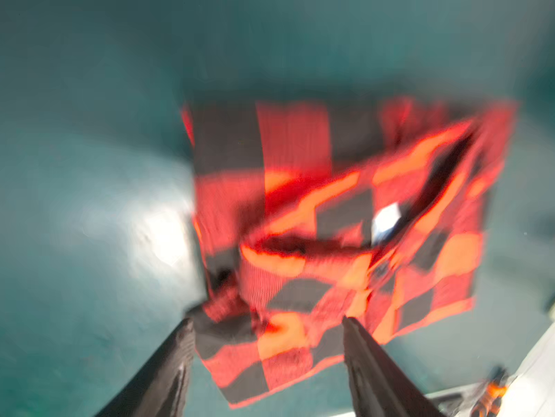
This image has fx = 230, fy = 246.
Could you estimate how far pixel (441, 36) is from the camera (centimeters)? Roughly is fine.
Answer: about 16cm
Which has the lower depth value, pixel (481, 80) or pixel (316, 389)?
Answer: pixel (481, 80)
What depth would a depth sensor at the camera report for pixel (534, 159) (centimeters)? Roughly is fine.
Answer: about 25cm
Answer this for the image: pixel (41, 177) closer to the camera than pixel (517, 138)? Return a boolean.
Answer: true
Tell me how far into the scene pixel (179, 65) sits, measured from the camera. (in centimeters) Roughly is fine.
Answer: about 12cm
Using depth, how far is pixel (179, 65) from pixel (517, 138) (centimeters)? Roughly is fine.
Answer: about 30cm
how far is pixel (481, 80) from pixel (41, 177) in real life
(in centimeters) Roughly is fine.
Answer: about 31cm
